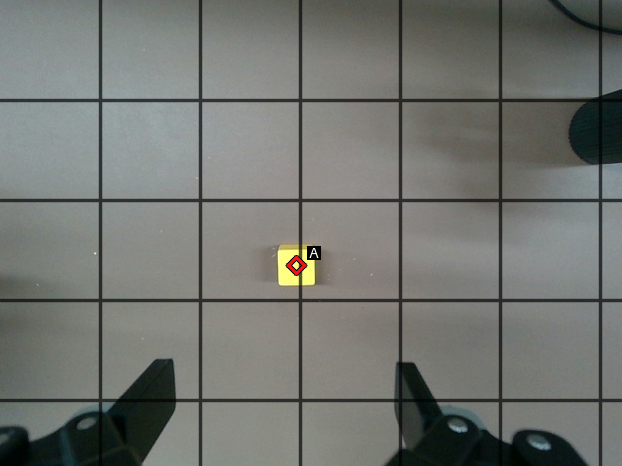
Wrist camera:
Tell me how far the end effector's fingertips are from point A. 34.8 cm.
